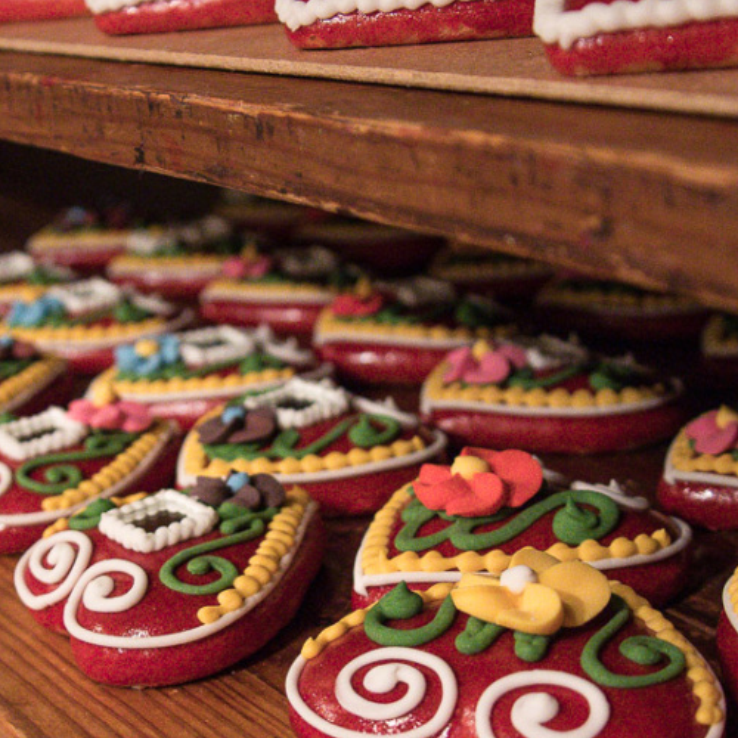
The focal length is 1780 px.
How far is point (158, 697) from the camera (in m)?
0.376
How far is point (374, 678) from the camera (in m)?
0.340
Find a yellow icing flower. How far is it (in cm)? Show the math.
Location: (533, 595)
Endpoints: (452, 597), (608, 592)
Size in the image = √((608 − 452)² + (597 − 592)²) = 156 px
True size ≈ 3.0 cm
Distance = focal length × true size ÷ size in the image = 1780 × 3.0 ÷ 156 = 34.2 cm
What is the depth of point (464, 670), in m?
0.336
